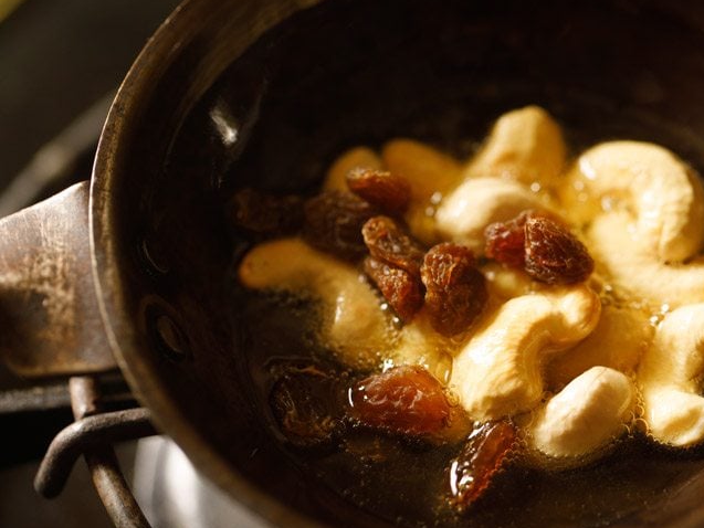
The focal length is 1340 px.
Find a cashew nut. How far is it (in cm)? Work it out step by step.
Position in the image: (332, 289)
Edges: (259, 244), (388, 349)
Size in pixels = √((388 − 259)² + (349 − 244)²) = 166 px
True size ≈ 2.5 cm
Depth = focal length × true size ÷ size in pixels = 1340 × 2.5 ÷ 166 = 20.2 cm
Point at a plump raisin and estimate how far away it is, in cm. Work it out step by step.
Position in the image: (401, 402)
Edges: (349, 396), (451, 407)
Size in pixels = √((451 − 349)² + (407 − 396)²) = 103 px
True size ≈ 1.4 cm
Depth = focal length × true size ÷ size in pixels = 1340 × 1.4 ÷ 103 = 18.2 cm
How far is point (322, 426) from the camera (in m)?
0.190
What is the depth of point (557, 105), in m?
0.224
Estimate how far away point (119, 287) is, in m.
0.172
